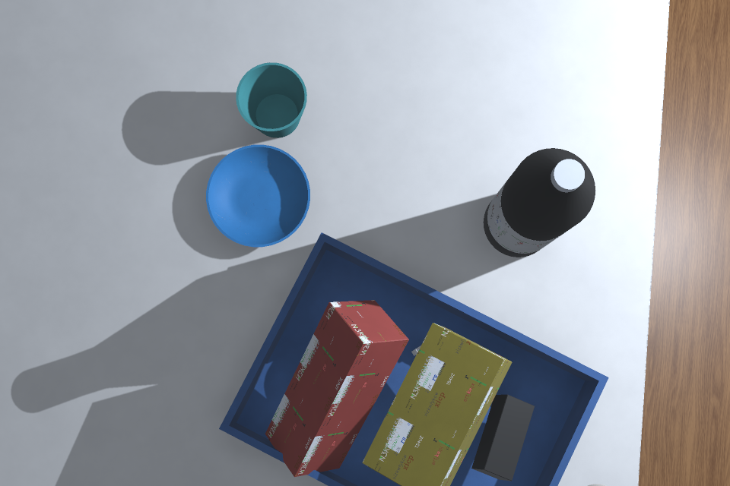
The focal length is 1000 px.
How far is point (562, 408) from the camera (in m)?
1.240
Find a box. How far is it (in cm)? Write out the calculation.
Location: (335, 386)
Edge pixels: (292, 474), (377, 303)
Span in pixels = √((377 - 292)² + (474 - 303)²) = 191 px
Physical span ≈ 22.0 cm
Distance = focal length × physical span / span in pixels = 1000 × 22.0 / 191 = 115.2 cm
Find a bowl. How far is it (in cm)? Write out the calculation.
Location: (258, 195)
Edge pixels: (206, 195), (309, 195)
Span in pixels = 309 - 206 = 103 px
Physical span ≈ 12.9 cm
Distance = focal length × physical span / span in pixels = 1000 × 12.9 / 103 = 125.2 cm
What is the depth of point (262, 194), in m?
1.271
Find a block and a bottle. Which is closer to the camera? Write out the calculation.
Block: at (503, 437), depth ≈ 115.9 cm
Bottle: at (539, 202), depth ≈ 101.1 cm
Comparison: 101.1 < 115.9
Answer: bottle
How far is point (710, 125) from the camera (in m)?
1.952
